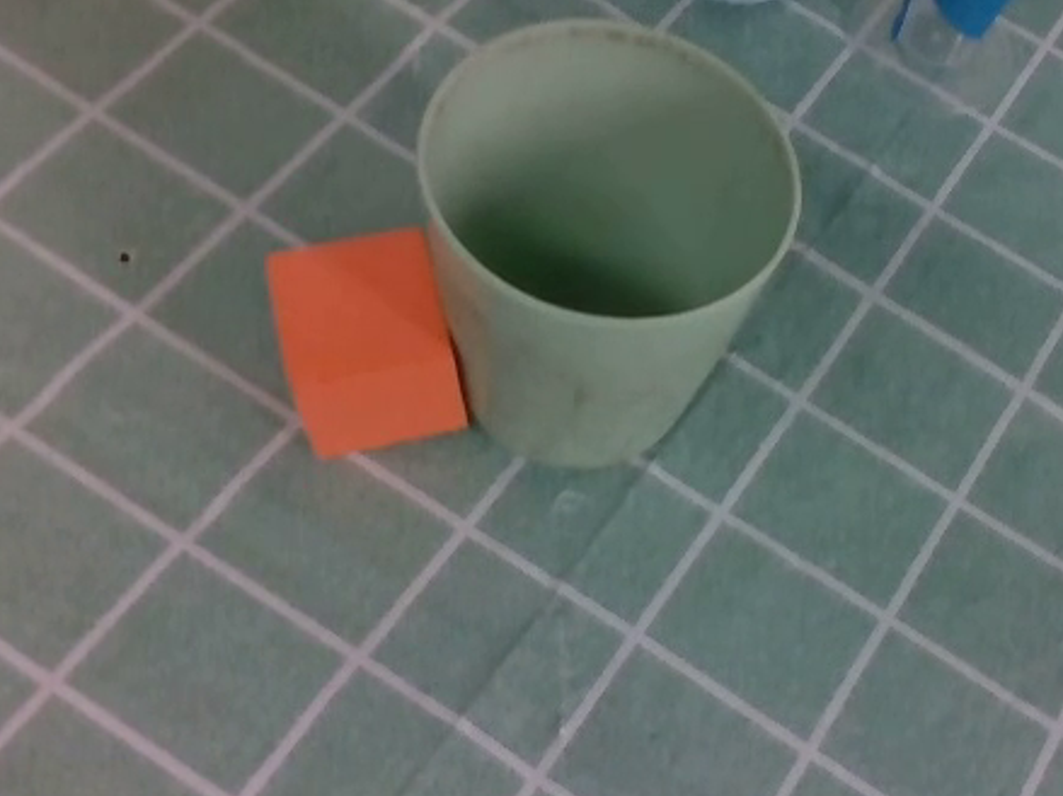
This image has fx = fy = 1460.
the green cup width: 7.8 centimetres
